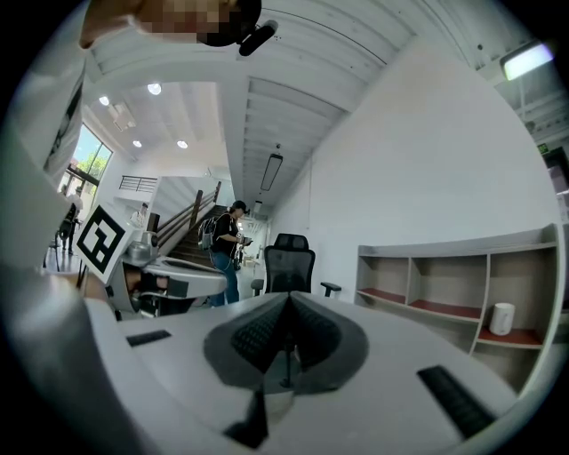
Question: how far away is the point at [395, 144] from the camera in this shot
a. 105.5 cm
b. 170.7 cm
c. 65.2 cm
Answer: c.

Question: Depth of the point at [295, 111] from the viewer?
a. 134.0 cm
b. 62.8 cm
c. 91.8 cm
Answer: a.

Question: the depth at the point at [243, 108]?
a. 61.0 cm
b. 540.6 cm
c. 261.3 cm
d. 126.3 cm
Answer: d.

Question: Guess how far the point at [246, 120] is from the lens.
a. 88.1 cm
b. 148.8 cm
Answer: b.

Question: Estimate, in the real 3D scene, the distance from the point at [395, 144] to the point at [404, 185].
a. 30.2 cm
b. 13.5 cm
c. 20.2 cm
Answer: a.

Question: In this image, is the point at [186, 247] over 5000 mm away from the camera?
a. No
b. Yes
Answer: a.

